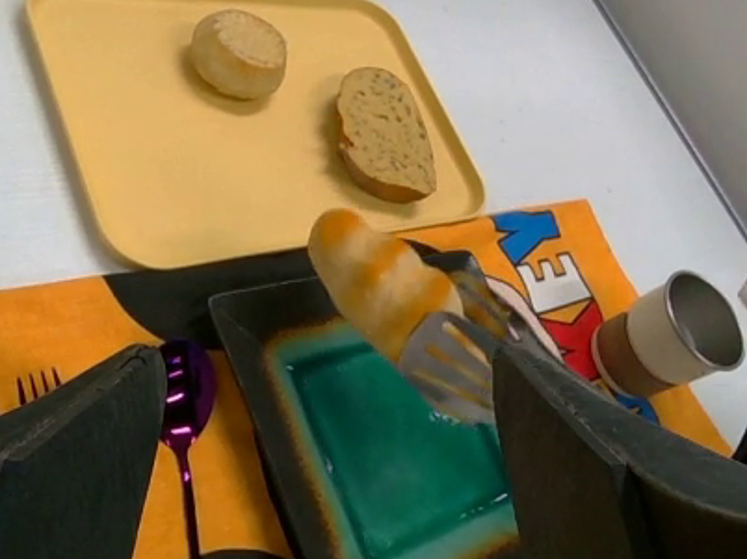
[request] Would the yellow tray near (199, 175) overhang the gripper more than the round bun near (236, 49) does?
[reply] yes
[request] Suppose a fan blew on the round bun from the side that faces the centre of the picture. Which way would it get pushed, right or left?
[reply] left
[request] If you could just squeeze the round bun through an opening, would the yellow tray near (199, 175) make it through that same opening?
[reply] no
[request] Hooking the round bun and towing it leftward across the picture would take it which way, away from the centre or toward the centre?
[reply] away from the centre
